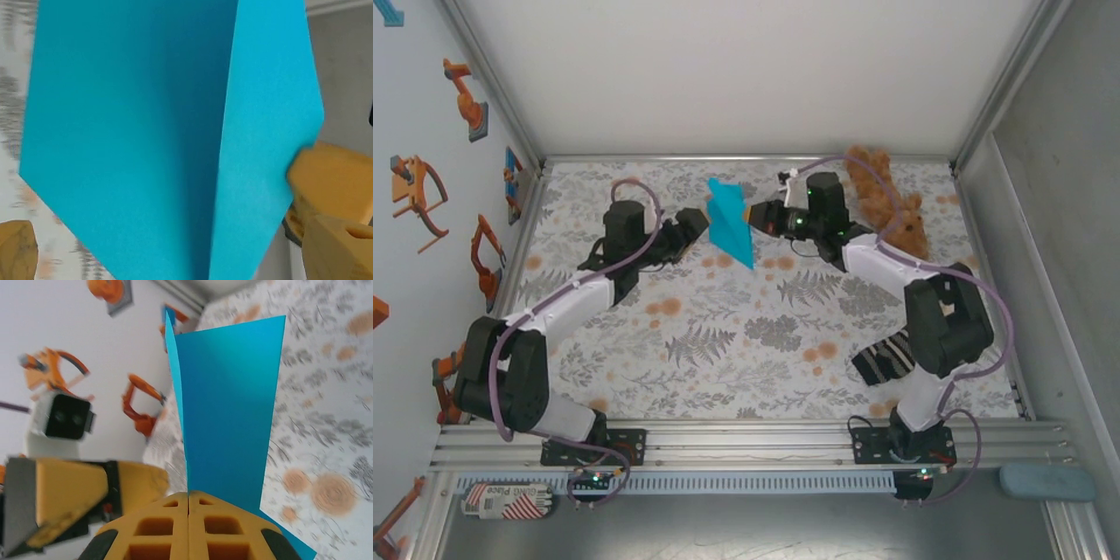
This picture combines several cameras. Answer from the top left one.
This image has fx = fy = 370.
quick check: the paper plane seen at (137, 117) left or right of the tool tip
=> Left
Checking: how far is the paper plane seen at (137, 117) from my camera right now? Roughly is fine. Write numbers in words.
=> Fifteen centimetres
